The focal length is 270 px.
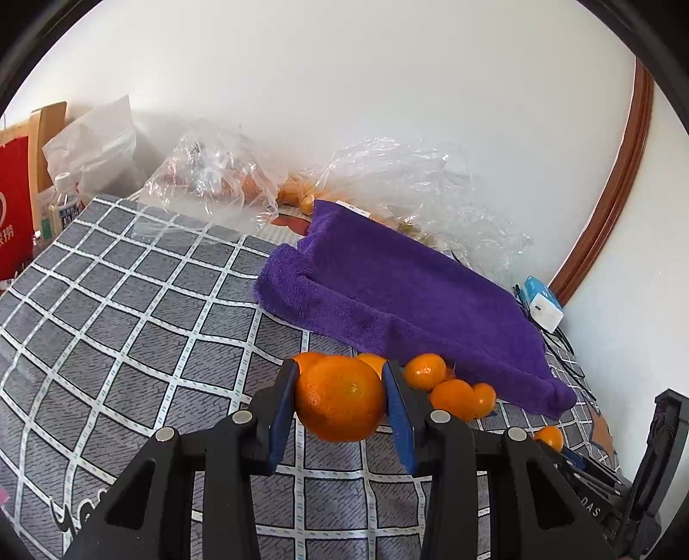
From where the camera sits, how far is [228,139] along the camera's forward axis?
301 millimetres

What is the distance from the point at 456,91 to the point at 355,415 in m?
0.536

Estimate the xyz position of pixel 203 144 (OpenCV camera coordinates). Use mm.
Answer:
(-186, -210, 280)

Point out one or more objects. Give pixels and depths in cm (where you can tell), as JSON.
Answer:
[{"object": "red bag", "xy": [13, 216]}, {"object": "bottle", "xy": [65, 207]}, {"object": "purple towel", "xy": [401, 289], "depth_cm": 31.7}, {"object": "checked cloth", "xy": [129, 323], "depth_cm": 14.5}]

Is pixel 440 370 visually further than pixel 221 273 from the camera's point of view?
No

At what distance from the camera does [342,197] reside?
40.1cm

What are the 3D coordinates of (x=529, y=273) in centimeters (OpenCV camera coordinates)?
(50.0, -7.0, 57.3)

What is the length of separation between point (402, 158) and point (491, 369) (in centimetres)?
33.9

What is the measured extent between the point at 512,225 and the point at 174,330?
1.740 ft

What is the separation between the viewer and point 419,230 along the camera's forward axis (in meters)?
0.419

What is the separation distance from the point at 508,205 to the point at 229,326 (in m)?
0.583

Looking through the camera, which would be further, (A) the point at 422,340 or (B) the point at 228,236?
(B) the point at 228,236

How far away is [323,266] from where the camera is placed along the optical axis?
255 millimetres

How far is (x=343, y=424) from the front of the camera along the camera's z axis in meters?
0.092

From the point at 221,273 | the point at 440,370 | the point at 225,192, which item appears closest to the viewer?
the point at 440,370

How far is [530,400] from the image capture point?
22.8cm

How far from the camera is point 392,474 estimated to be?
141mm

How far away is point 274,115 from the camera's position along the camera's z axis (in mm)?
380
